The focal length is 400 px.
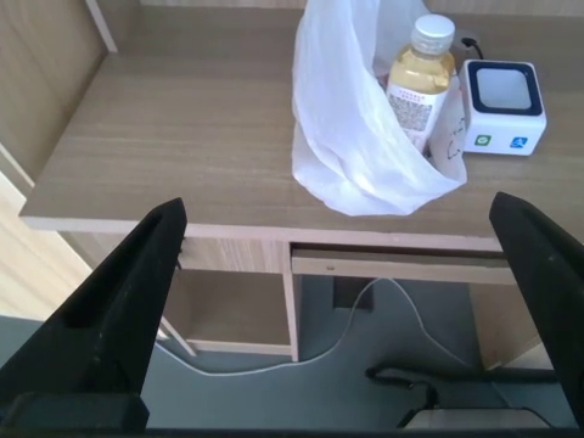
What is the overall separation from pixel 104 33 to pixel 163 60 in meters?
0.093

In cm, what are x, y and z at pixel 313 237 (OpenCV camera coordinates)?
(2.3, 2.2, 45.4)

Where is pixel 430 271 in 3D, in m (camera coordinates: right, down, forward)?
(0.189, 0.073, 0.549)

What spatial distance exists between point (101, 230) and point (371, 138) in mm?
321

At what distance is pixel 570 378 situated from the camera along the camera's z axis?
9.0 centimetres

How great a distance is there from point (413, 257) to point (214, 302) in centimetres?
60.8

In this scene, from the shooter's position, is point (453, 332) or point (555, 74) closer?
point (555, 74)

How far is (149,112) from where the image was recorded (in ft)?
1.823

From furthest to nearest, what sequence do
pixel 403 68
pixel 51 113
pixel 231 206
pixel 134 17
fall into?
1. pixel 134 17
2. pixel 51 113
3. pixel 231 206
4. pixel 403 68

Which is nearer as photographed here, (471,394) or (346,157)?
(346,157)

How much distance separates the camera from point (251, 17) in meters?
0.696

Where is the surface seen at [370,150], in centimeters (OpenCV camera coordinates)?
(7.3, -6.4, 37.9)

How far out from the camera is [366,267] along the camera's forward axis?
55.0cm

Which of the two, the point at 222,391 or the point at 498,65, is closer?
the point at 498,65

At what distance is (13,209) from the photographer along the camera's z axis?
56.8 centimetres

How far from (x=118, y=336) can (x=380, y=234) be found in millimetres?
380

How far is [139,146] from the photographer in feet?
1.699

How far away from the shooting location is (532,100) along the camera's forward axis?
478mm

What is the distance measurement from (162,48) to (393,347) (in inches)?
34.16

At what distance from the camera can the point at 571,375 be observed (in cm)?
9.0

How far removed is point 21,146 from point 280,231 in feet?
1.144

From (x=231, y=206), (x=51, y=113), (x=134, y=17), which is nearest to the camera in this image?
(x=231, y=206)

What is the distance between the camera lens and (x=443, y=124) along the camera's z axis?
1.526 ft
